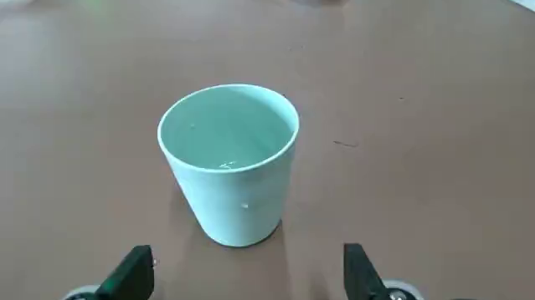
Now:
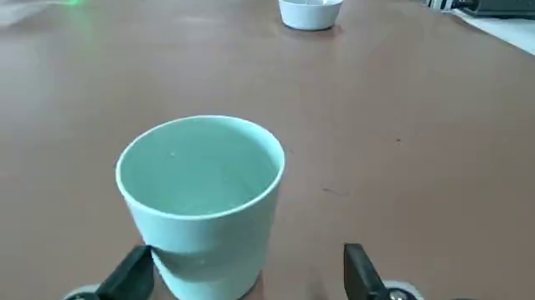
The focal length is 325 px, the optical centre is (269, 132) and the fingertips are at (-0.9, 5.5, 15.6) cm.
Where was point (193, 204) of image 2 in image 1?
[217, 161]
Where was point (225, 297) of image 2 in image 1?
[251, 238]
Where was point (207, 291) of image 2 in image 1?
[237, 230]
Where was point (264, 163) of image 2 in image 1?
[278, 125]
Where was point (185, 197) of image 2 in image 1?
[211, 156]
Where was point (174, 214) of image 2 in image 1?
[205, 168]
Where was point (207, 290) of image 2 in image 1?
[237, 229]
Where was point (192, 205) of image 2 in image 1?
[216, 162]
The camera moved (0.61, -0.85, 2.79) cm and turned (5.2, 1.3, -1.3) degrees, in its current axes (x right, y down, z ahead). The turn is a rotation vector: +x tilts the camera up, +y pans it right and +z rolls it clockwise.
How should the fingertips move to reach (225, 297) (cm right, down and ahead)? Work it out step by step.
Same point in image 1: (251, 238)
Lens distortion: too large to triangulate
Depth by eye ≈ 16.4 cm
Right of the camera = (x − centre x) × depth / focal length = (225 − 269) × 16.4 / 325 = -2.2 cm
Down from the camera = (y − centre y) × depth / focal length = (297 − 132) × 16.4 / 325 = 8.3 cm
From the fingertips = (right, down, depth) − fingertips = (-2.2, 8.3, 16.4) − (-0.9, 5.5, 15.6) = (-1.3, 2.8, 0.8) cm
Between the fingers? no
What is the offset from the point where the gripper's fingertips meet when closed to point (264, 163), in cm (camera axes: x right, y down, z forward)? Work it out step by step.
Same point in image 1: (278, 125)
Lens distortion: small
With the camera's turn undone = (278, 125) rotated by (-5.2, -1.3, 1.3) degrees = (270, 155)
Parallax in y = 155 − 163 = -8 px, too small to triangulate
Depth by eye ≈ 16.4 cm
Right of the camera = (x − centre x) × depth / focal length = (264 − 269) × 16.4 / 325 = -0.3 cm
Down from the camera = (y − centre y) × depth / focal length = (163 − 132) × 16.4 / 325 = 1.6 cm
From the fingertips = (right, down, depth) − fingertips = (-0.3, 1.6, 16.4) − (-0.9, 5.5, 15.6) = (0.6, -3.9, 0.8) cm
Between the fingers? no
